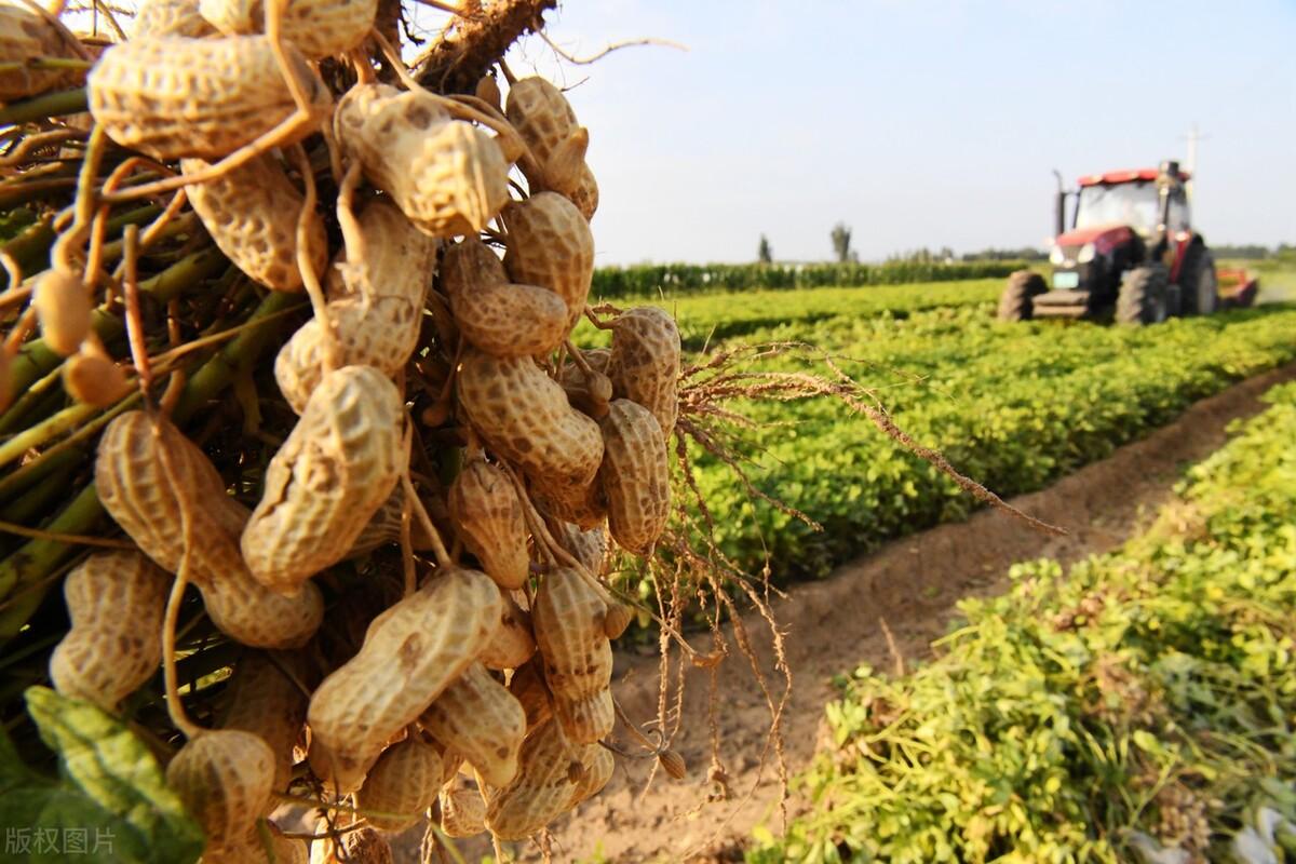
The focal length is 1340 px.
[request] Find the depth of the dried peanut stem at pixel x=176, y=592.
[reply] Roughly 22.1 cm.
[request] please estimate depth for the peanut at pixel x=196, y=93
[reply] Roughly 22.0 cm.
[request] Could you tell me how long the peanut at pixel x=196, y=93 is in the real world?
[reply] Roughly 3.9 cm.
